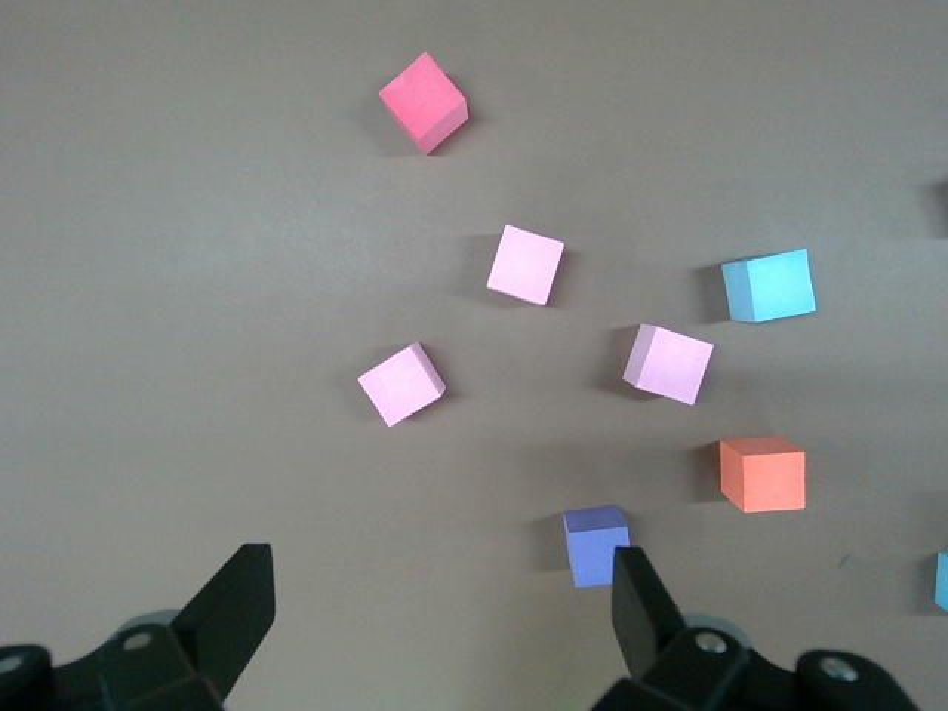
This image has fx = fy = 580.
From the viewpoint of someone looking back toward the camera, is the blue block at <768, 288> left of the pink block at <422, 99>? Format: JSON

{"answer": "yes"}

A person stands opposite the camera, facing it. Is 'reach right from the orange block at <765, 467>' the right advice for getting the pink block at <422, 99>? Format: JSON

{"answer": "yes"}

